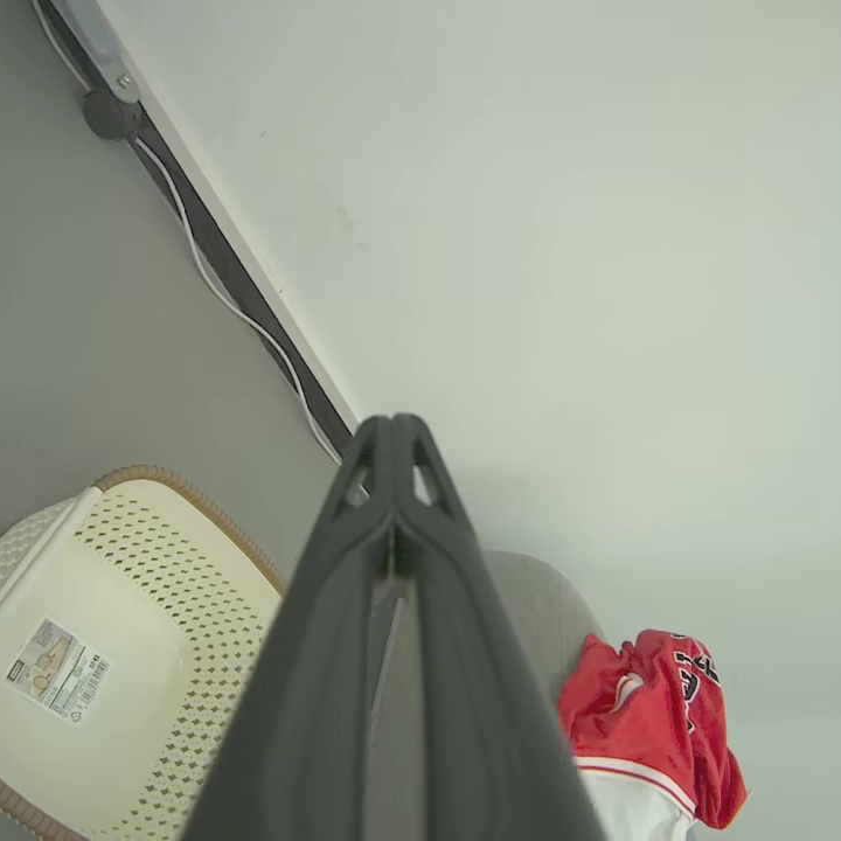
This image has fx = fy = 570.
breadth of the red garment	16.0 centimetres
